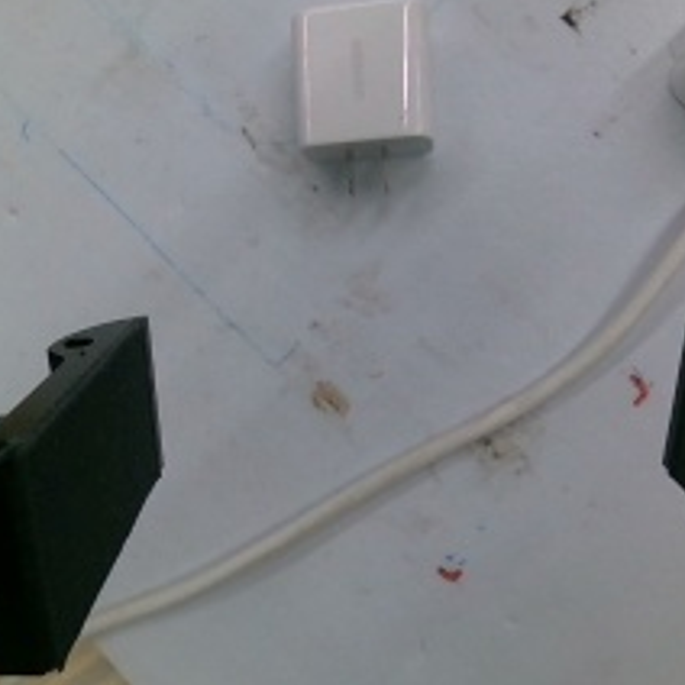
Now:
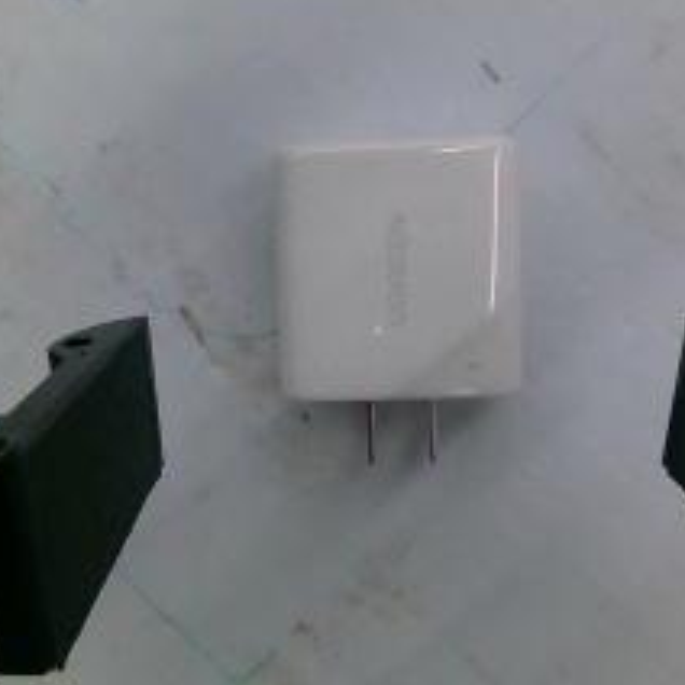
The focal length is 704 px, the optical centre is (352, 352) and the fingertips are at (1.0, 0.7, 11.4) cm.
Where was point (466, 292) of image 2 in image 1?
[394, 78]
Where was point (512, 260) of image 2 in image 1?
[417, 61]
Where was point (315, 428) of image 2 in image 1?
[322, 195]
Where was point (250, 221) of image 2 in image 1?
[283, 74]
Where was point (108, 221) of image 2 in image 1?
[200, 81]
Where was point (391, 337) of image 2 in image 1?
[355, 107]
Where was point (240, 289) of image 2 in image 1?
[277, 115]
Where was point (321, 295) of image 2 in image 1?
[317, 89]
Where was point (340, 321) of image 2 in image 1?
[328, 102]
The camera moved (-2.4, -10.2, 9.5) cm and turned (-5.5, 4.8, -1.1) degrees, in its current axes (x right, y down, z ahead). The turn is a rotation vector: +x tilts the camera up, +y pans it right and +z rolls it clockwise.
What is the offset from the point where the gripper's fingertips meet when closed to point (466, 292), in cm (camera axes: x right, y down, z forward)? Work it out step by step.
In image 1: (394, 78)
Lens distortion: small
With the camera's turn undone = (394, 78) rotated by (5.5, -4.8, 1.1) degrees = (342, -2)
Parallax in y = -2 - 292 = -294 px
Pixels from centre = -2 - 352 = -354 px
Depth = (focal length * move down - pixels from centre * move ahead) / parallax = (704 * (-10.2) - (-354) * 9.5) / (-294) = (-7180.8 - (-3363)) / (-294) = -3817.8 / (-294) = 13.0 cm
Right of the camera = (x - centre x) * depth / focal length = (466 - 352) * 13.0 / 704 = 2.1 cm
Down from the camera = (y - centre y) * depth / focal length = (292 - 352) * 13.0 / 704 = -1.1 cm
Offset = (right, down, depth) - fingertips = (2.1, -1.1, 13.0) - (1.0, 0.7, 11.4) = (1.1, -1.8, 1.6) cm
Between the fingers? no
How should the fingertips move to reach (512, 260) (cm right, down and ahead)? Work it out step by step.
In image 1: (417, 61)
Lens distortion: small
With the camera's turn undone = (417, 61) rotated by (5.5, -4.8, 1.1) degrees = (366, -19)
Parallax in y = -19 - 260 = -279 px
Pixels from centre = -19 - 352 = -371 px
Depth = (focal length * move down - pixels from centre * move ahead) / parallax = (704 * (-10.2) - (-371) * 9.5) / (-279) = (-7180.8 - (-3524.5)) / (-279) = -3656.3 / (-279) = 13.1 cm
Right of the camera = (x - centre x) * depth / focal length = (512 - 352) * 13.1 / 704 = 3.0 cm
Down from the camera = (y - centre y) * depth / focal length = (260 - 352) * 13.1 / 704 = -1.7 cm
Offset = (right, down, depth) - fingertips = (3.0, -1.7, 13.1) - (1.0, 0.7, 11.4) = (2.0, -2.4, 1.7) cm
Between the fingers? no
